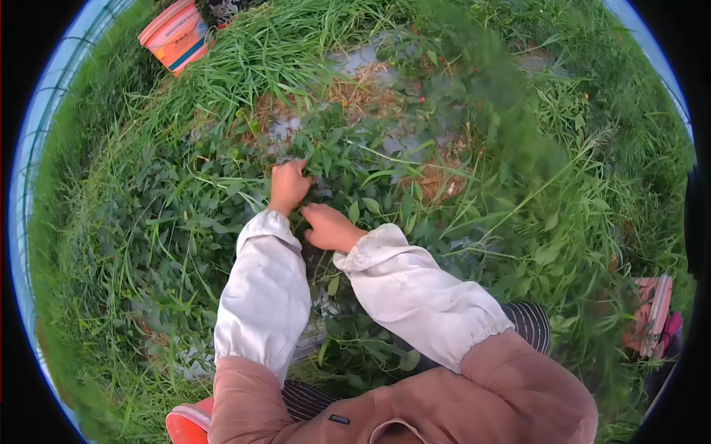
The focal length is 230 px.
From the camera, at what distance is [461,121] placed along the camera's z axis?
22.48 inches

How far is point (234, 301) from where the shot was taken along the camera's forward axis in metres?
0.272

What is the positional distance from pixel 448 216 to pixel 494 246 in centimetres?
20.8

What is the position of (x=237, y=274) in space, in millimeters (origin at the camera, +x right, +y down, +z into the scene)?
(-180, 77, 301)

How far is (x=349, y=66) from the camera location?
688 mm

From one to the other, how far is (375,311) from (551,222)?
0.490m

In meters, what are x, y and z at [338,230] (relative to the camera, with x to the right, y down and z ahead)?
(-0.033, 0.012, 0.396)

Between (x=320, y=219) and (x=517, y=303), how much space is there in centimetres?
37.2

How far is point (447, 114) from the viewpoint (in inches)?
23.77

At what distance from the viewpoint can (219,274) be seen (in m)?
0.494

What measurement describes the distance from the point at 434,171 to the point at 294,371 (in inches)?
27.63

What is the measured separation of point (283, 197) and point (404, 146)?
0.362 meters

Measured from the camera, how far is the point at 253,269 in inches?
12.20

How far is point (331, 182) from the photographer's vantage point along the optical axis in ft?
1.755

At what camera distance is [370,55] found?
2.164 ft

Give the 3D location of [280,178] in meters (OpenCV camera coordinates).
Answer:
(-0.149, -0.087, 0.423)

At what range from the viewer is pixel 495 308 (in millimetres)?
247

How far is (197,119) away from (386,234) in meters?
0.748
